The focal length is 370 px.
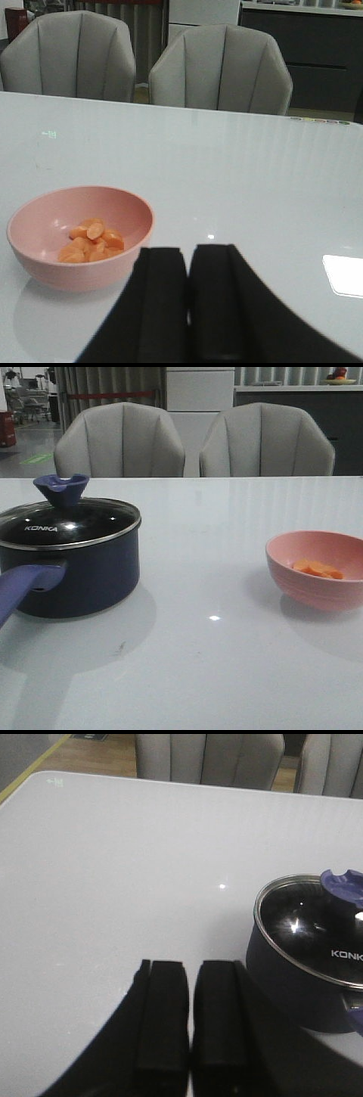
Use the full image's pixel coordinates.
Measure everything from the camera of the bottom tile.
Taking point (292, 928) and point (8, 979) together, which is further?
point (8, 979)

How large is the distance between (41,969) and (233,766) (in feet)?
3.546

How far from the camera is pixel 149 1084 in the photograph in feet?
0.251

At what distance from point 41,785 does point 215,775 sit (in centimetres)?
70.1

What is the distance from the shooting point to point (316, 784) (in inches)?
48.58

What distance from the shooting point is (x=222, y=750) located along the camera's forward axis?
1267mm

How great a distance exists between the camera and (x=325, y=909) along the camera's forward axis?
1.230ft

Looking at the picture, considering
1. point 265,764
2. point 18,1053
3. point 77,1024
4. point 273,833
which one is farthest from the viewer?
point 265,764

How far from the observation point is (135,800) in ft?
2.572

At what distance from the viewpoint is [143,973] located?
10.8 centimetres

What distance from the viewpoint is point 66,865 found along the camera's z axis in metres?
0.586

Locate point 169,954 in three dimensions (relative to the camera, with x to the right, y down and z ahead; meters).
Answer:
(-0.014, 0.048, 0.459)

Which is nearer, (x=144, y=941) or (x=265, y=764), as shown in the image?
(x=144, y=941)

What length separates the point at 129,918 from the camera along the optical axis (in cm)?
50.3

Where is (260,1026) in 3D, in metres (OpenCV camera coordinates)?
(0.017, 0.024, 0.082)

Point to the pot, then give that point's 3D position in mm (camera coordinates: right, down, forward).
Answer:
[305, 986], at (117, 67, 351)

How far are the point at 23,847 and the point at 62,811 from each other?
144 millimetres

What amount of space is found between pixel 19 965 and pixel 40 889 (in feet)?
0.456
